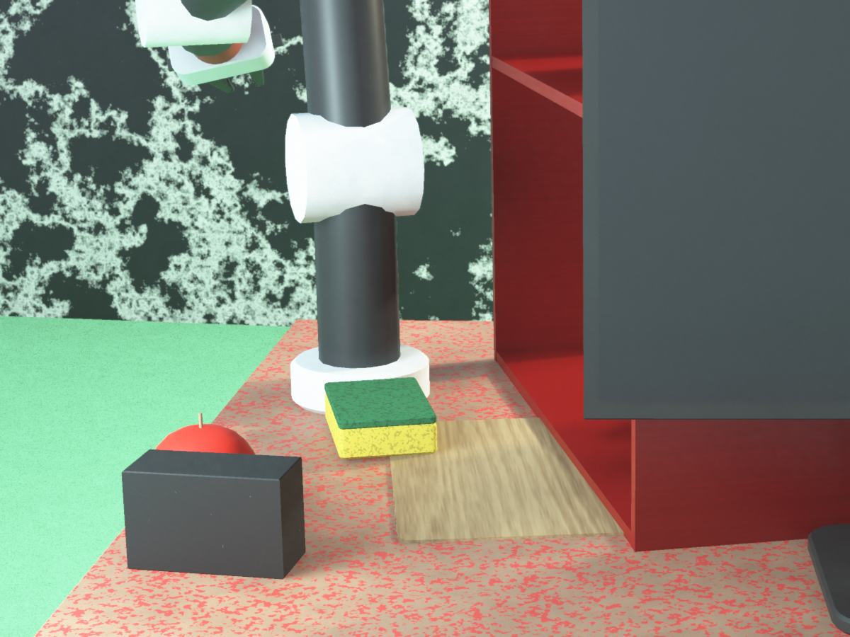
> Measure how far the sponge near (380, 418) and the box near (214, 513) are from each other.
Roughly 0.25 metres in a straight line.
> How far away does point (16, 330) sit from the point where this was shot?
Close to 4.80 metres.
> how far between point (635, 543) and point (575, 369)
roughly 0.41 metres
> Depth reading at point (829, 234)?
Maybe 1.10 metres.
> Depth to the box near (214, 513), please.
The depth is 1.19 metres.
